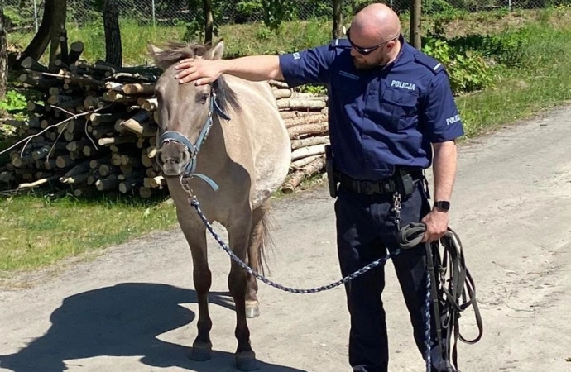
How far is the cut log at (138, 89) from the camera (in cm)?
875.0
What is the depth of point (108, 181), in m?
9.55
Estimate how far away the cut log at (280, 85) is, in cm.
1056.2
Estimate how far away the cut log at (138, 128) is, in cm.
888.3
